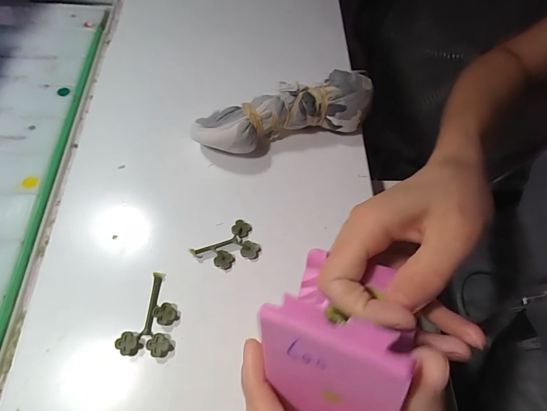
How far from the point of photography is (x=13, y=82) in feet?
1.007

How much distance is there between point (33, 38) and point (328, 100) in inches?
11.70

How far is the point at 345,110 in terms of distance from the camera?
279 millimetres

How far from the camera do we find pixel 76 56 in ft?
1.060

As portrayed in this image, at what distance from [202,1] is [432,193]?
65.9 cm

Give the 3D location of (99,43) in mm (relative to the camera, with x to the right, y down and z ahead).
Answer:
(-180, -167, 345)

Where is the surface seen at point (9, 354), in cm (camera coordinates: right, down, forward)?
(-17.0, 9.6, 21.6)

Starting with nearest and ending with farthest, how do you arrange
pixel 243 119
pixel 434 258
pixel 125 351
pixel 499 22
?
pixel 434 258
pixel 125 351
pixel 243 119
pixel 499 22

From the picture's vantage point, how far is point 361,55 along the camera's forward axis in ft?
2.966

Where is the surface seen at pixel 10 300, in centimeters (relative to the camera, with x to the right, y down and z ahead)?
(-17.7, 6.3, 22.4)

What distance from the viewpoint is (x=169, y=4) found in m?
0.668

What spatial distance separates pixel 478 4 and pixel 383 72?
0.311 metres

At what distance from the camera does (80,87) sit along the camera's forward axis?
1.034 feet

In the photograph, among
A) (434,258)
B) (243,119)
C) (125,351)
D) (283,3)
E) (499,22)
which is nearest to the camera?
(434,258)

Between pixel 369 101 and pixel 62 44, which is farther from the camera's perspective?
pixel 62 44

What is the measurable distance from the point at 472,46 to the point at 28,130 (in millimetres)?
1209

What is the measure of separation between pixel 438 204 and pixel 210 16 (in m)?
0.690

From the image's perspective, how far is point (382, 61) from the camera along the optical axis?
962 millimetres

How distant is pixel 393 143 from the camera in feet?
3.779

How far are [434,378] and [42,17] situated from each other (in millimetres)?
448

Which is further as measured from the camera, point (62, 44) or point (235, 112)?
point (62, 44)

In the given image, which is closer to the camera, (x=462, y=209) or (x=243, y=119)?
(x=462, y=209)

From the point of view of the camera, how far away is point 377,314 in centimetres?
15.0
